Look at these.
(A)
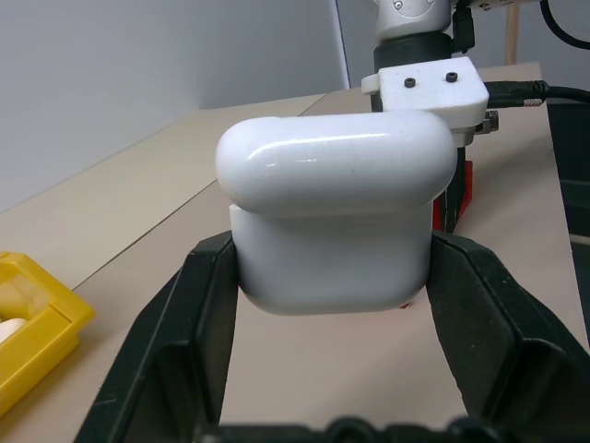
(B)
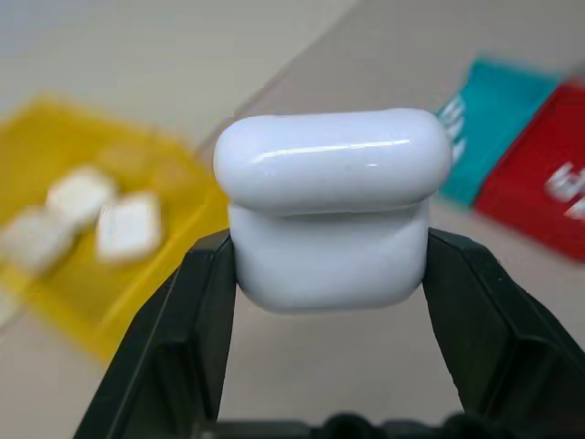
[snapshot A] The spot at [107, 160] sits 28.1 inches from the camera.
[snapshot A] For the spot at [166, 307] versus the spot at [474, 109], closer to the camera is the spot at [166, 307].
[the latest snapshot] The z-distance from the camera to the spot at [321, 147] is 2.8 inches.
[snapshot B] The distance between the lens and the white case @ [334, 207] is 3.0 inches.
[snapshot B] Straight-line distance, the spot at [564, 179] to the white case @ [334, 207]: 10.6 inches.
